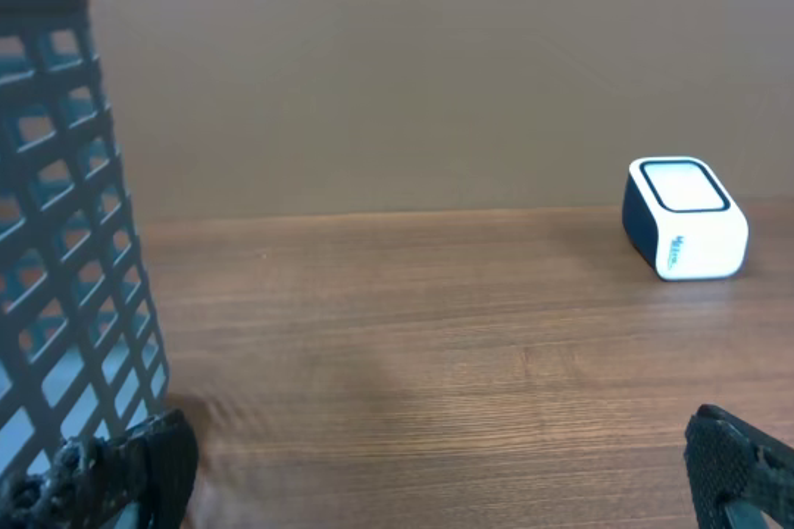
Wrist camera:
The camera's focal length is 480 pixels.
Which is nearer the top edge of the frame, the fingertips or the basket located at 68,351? the basket located at 68,351
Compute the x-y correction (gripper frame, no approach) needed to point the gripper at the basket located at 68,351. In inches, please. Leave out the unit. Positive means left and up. [+6.5, -2.1]
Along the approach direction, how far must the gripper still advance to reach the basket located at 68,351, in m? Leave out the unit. 0.098
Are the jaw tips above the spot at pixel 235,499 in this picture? yes
